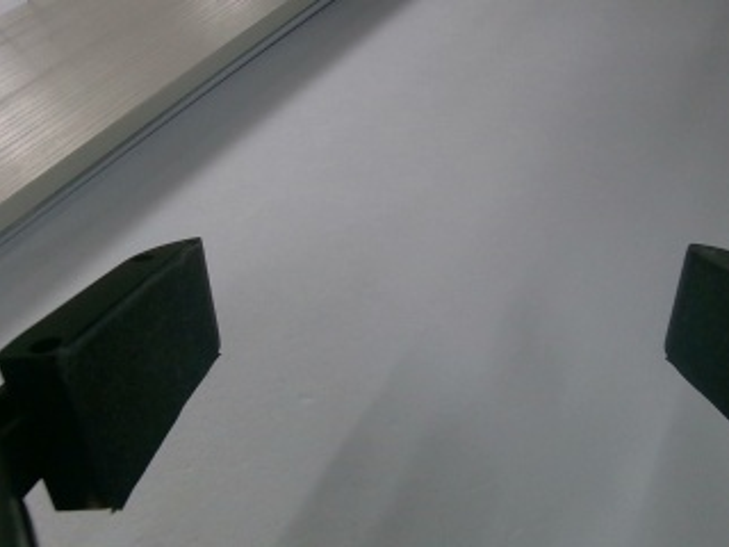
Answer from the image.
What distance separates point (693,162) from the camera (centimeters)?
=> Somewhere near 18.0 centimeters.
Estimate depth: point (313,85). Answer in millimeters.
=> Approximately 243 millimeters.
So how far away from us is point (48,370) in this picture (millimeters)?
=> 65 millimeters, roughly.
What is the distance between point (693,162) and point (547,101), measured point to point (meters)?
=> About 0.065 meters, straight-line.
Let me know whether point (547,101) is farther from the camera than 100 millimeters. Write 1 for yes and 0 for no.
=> 1
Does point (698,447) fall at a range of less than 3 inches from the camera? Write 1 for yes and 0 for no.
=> 0
